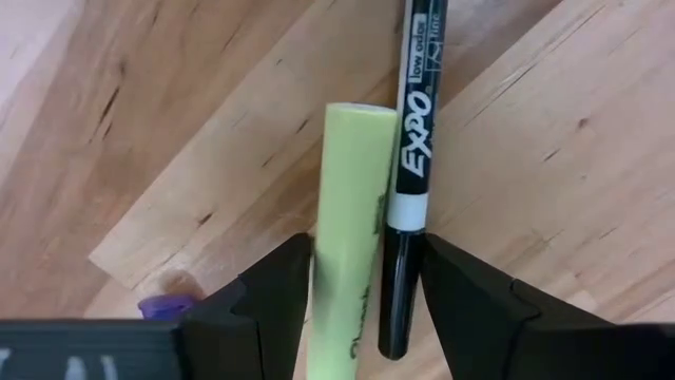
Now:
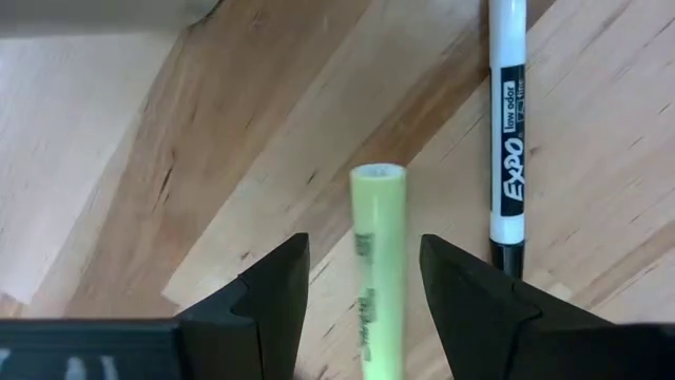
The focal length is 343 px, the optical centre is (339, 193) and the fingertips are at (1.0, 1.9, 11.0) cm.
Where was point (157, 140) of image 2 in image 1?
[101, 47]
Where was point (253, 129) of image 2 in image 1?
[237, 45]
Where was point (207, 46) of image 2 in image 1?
out of view
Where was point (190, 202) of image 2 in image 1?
[139, 137]
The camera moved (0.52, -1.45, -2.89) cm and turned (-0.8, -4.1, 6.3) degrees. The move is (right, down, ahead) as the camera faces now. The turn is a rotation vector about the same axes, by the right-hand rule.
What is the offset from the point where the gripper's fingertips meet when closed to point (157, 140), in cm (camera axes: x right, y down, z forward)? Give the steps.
Match in image 1: (101, 47)
Lens distortion: small
Without the rotation = (101, 47) rotated by (0.8, 4.1, -6.3) degrees = (121, 73)
Parallax in y = 73 − 140 = -67 px
Pixels from centre = 73 − 193 = -120 px
Depth = (focal length × move down − pixels from centre × move ahead) / parallax = (343 × (-1.45) − (-120) × (-2.89)) / (-67) = (-497.35 − 346.8) / (-67) = -844.15 / (-67) = 12.6 cm
Right of the camera = (x − centre x) × depth / focal length = (157 − 339) × 12.6 / 343 = -6.7 cm
Down from the camera = (y − centre y) × depth / focal length = (140 − 193) × 12.6 / 343 = -1.9 cm
Offset = (right, down, depth) − fingertips = (-6.7, -1.9, 12.6) − (1.0, 1.9, 11.0) = (-7.7, -3.8, 1.6) cm
Would closing now pinch that exact spot? no
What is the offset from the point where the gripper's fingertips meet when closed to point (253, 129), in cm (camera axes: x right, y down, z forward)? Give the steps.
Match in image 1: (237, 45)
Lens distortion: small
Without the rotation = (237, 45) rotated by (0.8, 4.1, -6.3) degrees = (247, 53)
Parallax in y = 53 − 129 = -76 px
Pixels from centre = 53 − 193 = -140 px
Depth = (focal length × move down − pixels from centre × move ahead) / parallax = (343 × (-1.45) − (-140) × (-2.89)) / (-76) = (-497.35 − 404.6) / (-76) = -901.95 / (-76) = 11.9 cm
Right of the camera = (x − centre x) × depth / focal length = (253 − 339) × 11.9 / 343 = -3.0 cm
Down from the camera = (y − centre y) × depth / focal length = (129 − 193) × 11.9 / 343 = -2.2 cm
Offset = (right, down, depth) − fingertips = (-3.0, -2.2, 11.9) − (1.0, 1.9, 11.0) = (-4.0, -4.1, 0.9) cm
Would closing now pinch that exact spot? no
